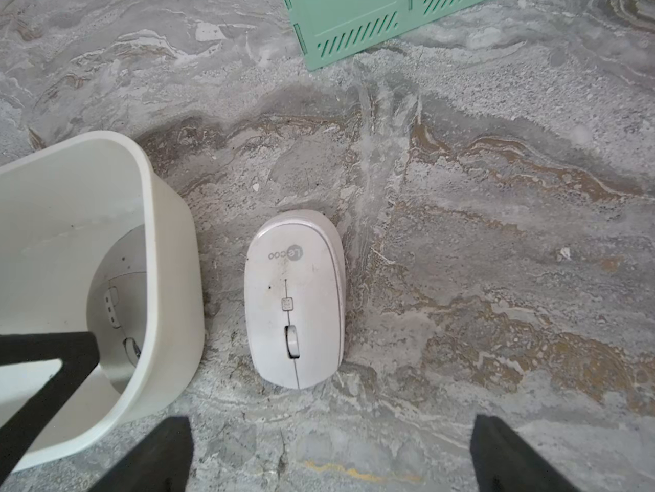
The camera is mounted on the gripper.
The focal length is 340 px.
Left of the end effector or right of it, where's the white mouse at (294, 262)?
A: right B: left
B
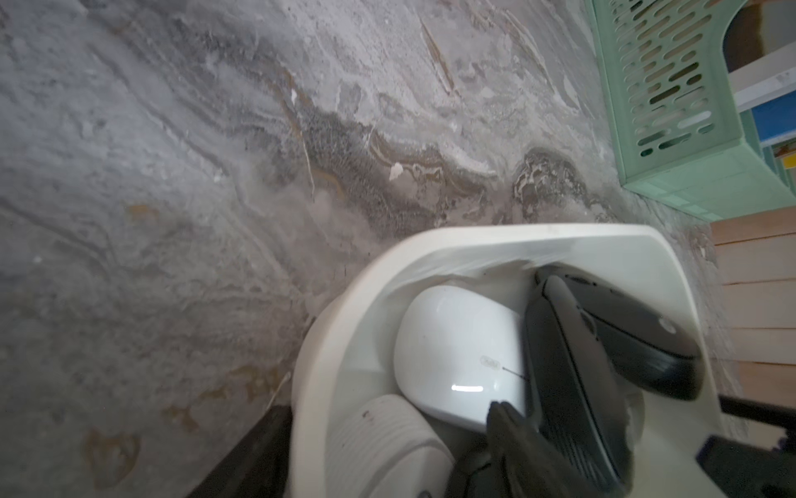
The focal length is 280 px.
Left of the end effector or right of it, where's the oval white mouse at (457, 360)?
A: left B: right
B
